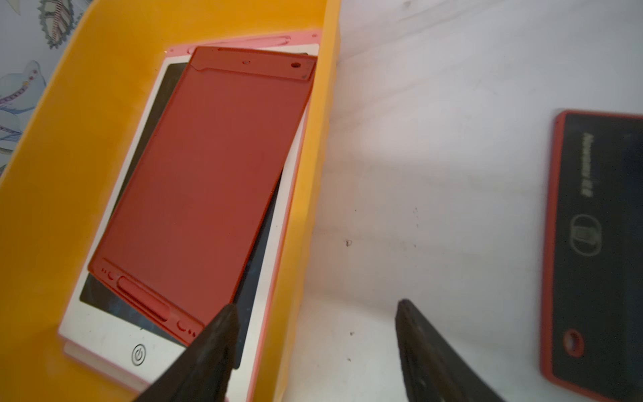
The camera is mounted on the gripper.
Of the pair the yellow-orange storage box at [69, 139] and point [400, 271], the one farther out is the yellow-orange storage box at [69, 139].
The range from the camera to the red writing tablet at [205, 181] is 17.7 centimeters.
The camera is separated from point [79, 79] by 18.9 centimeters.
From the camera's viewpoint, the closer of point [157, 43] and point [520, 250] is point [520, 250].
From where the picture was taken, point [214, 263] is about 15.7 centimeters away.
